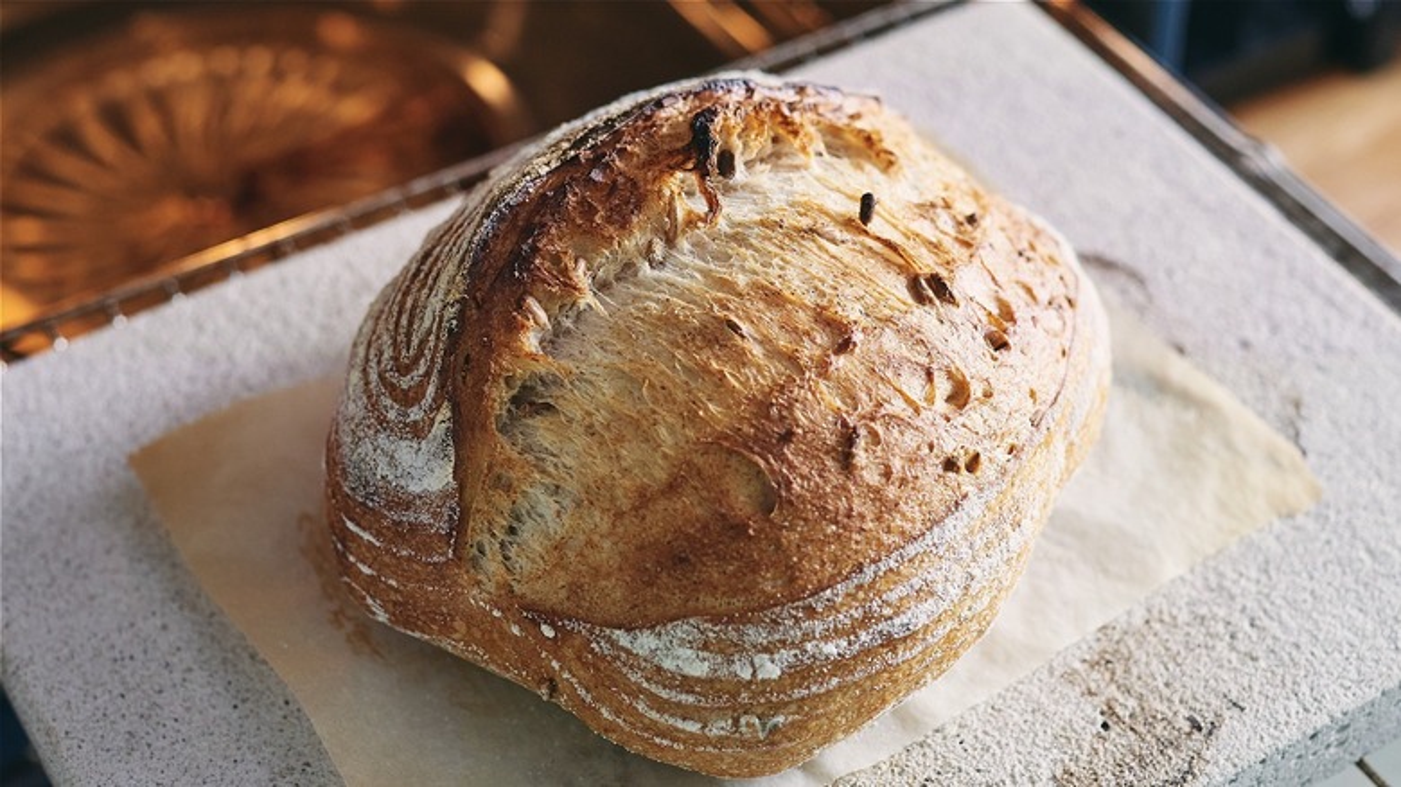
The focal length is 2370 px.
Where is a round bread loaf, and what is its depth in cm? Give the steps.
Position in the image: (715, 419)
Edge pixels: (333, 532), (1098, 306)
Apparent size = sqrt((1098 - 333)**2 + (532 - 306)**2) = 798 px
True size ~ 22.5 cm
Depth = focal length * true size / apparent size = 2370 * 22.5 / 798 = 66.8 cm
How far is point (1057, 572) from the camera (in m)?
0.731
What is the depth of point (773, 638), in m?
0.644
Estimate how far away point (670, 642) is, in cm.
64.6
